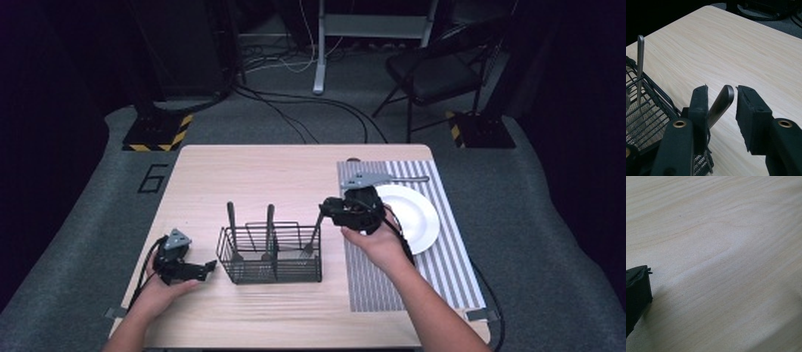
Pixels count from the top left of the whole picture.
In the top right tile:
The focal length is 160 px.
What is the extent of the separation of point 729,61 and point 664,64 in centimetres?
17.1

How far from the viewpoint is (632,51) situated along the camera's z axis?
46.8 centimetres

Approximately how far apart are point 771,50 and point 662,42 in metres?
0.316

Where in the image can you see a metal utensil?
(720, 105)

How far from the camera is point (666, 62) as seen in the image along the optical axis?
0.421 m

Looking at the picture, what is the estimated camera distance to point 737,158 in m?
0.257

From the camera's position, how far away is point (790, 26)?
151.8cm

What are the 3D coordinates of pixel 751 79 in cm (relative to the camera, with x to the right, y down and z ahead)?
(8.2, -1.9, 35.9)

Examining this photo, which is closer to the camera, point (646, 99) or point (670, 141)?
point (670, 141)

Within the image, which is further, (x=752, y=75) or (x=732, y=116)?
(x=752, y=75)

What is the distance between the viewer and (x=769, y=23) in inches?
62.42

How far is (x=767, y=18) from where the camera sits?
5.253 ft

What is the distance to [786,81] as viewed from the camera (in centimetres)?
34.7

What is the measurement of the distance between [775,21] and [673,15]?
1001mm

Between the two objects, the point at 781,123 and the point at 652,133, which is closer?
the point at 781,123

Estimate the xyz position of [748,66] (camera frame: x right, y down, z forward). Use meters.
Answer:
(0.081, -0.050, 0.385)

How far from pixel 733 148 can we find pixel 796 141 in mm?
223

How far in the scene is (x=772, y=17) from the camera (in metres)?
1.598
